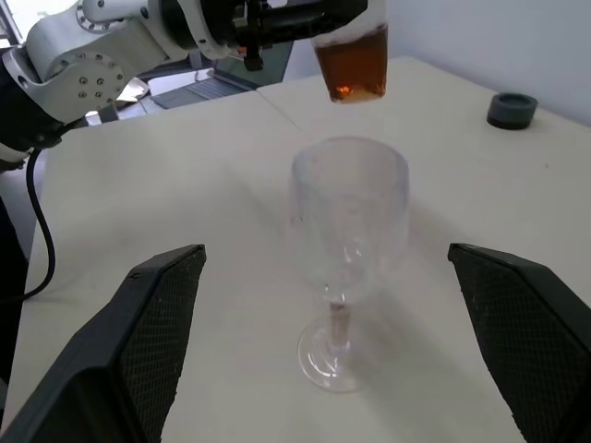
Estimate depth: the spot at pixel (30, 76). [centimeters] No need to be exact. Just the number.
26
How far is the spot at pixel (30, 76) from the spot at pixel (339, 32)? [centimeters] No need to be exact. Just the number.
22
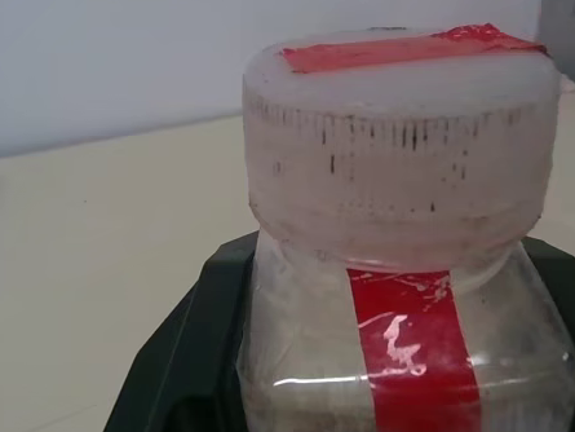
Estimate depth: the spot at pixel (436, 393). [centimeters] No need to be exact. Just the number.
6
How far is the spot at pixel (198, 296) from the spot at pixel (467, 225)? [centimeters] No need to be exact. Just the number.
4
